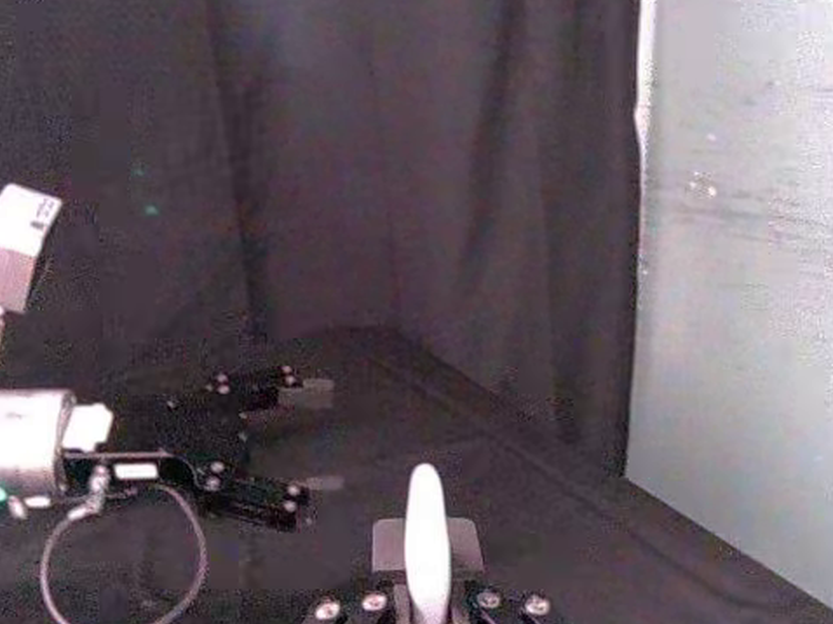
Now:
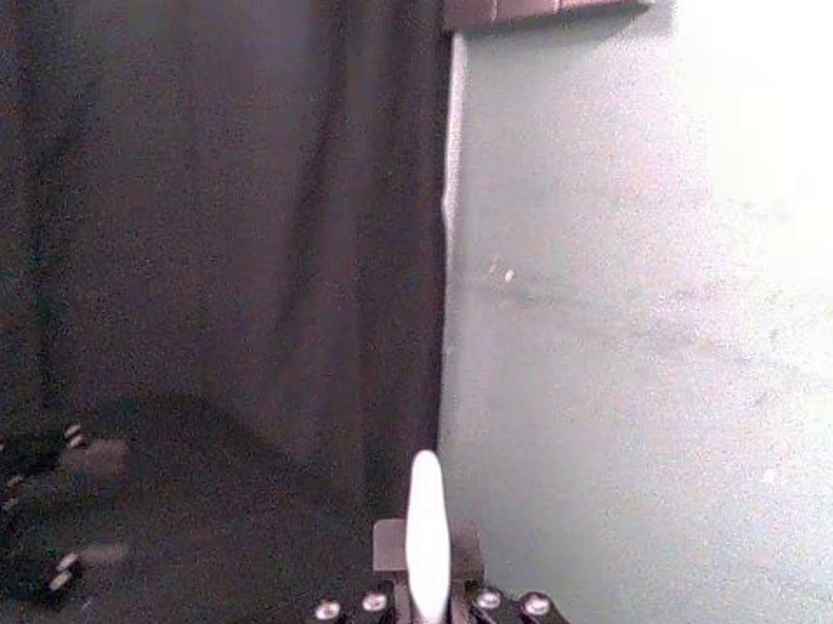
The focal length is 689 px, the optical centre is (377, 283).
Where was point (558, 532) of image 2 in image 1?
[767, 462]
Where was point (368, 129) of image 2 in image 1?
[550, 43]
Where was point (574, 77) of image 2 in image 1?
out of view
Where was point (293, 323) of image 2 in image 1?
[479, 249]
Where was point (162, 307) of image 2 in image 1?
[353, 240]
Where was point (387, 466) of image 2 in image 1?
[578, 389]
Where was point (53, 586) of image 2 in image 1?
[284, 509]
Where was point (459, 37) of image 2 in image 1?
out of view
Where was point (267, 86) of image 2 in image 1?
[442, 9]
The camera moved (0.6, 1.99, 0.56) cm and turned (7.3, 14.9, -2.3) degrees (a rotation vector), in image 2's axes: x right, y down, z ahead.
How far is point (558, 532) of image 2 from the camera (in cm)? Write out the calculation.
In image 1: (767, 462)
Lens distortion: small
Without the rotation = (767, 462) rotated by (-7.3, -14.9, 2.3) degrees = (559, 547)
Parallax in y = 547 - 532 = 15 px
Pixels from centre = 547 - 283 = 264 px
Depth = (focal length × move down - pixels from centre × move ahead) / parallax = (689 × 1.99 - 264 × 0.56) / 15 = (1371.11 - 147.84) / 15 = 1223.27 / 15 = 81.6 cm
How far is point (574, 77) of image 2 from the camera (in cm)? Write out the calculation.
In image 1: out of view, so can't triangulate
Estimated depth ≈ 75.9 cm
